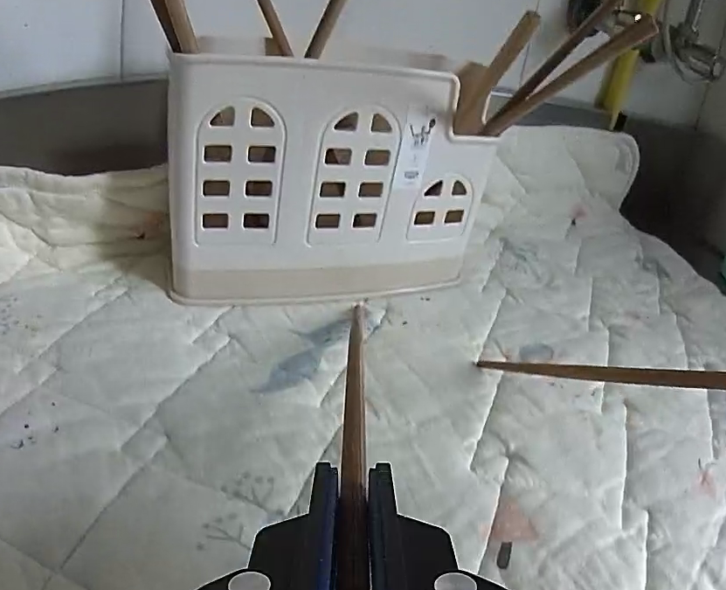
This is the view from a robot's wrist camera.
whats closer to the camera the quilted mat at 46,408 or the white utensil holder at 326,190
The quilted mat.
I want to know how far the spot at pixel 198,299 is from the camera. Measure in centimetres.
30.1cm.
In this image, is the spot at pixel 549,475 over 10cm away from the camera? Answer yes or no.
Yes.
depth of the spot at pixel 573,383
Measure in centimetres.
29.0cm.
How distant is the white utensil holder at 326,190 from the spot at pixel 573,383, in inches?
6.9in.
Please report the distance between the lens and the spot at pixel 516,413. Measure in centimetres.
26.3cm.
